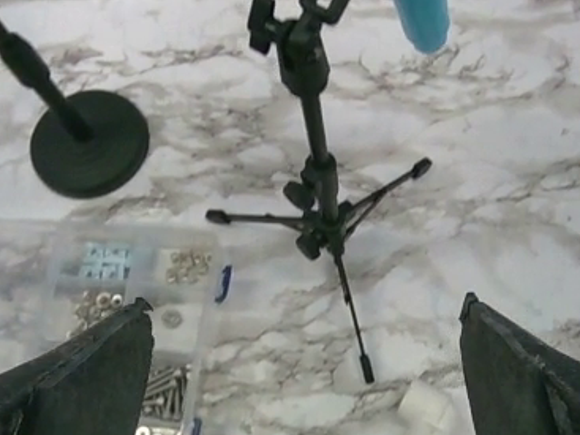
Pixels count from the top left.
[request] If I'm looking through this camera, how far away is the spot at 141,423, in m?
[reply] 0.485 m.
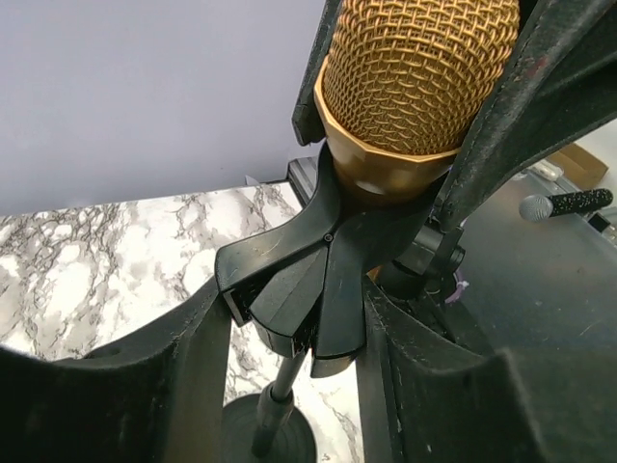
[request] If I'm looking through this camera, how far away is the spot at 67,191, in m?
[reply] 0.553 m.
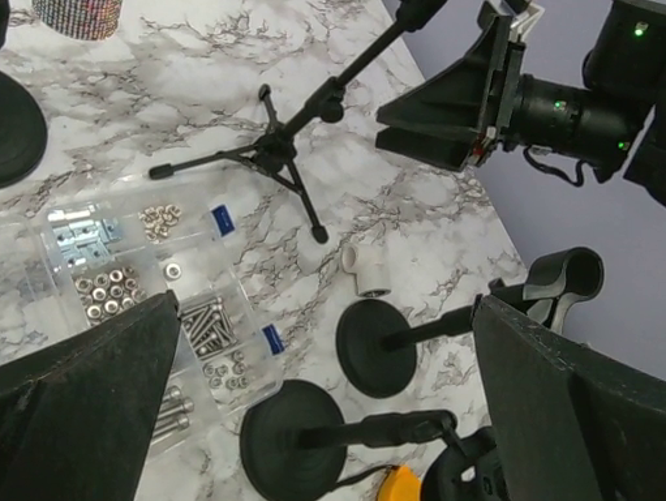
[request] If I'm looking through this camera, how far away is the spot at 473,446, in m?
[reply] 0.321 m.
